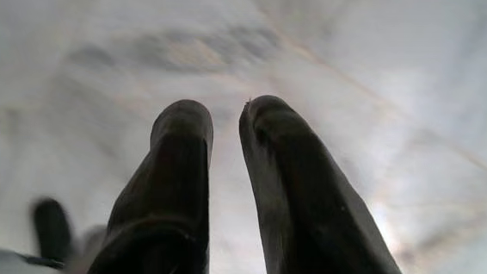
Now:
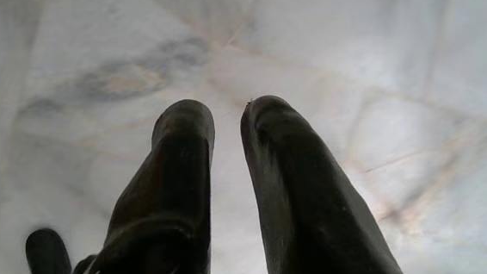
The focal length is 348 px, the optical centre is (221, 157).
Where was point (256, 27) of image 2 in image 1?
[331, 37]
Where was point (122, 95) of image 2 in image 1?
[178, 67]
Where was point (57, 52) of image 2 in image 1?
[123, 4]
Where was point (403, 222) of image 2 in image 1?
[416, 265]
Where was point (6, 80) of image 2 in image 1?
[63, 19]
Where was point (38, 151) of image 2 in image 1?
[78, 100]
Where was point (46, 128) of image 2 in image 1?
[92, 79]
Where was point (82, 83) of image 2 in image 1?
[140, 43]
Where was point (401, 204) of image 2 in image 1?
[417, 247]
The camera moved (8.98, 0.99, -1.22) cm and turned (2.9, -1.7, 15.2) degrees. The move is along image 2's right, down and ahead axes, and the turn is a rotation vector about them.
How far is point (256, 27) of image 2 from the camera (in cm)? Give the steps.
Same point in image 1: (331, 37)
Lens distortion: small
Corrected for the turn = (331, 37) rotated by (-2.9, 1.7, -15.2) degrees = (307, 30)
Disparity in x = 307 − 256 = 51 px
Pixels from centre = 307 − 221 = 86 px
Depth = (focal length × move right − pixels from centre × move ahead) ÷ disparity = (348 × 8.98 − 86 × (-1.22)) ÷ 51 = (3125.04 − (-104.92)) ÷ 51 = 3229.96 ÷ 51 = 63.3 cm
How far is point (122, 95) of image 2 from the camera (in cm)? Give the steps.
Same point in image 1: (178, 67)
Lens distortion: small
Corrected for the turn = (178, 67) rotated by (-2.9, 1.7, -15.2) degrees = (169, 98)
Disparity in x = 169 − 122 = 47 px
Pixels from centre = 169 − 221 = -52 px
Depth = (focal length × move right − pixels from centre × move ahead) ÷ disparity = (348 × 8.98 − (-52) × (-1.22)) ÷ 47 = (3125.04 − 63.44) ÷ 47 = 3061.6 ÷ 47 = 65.1 cm
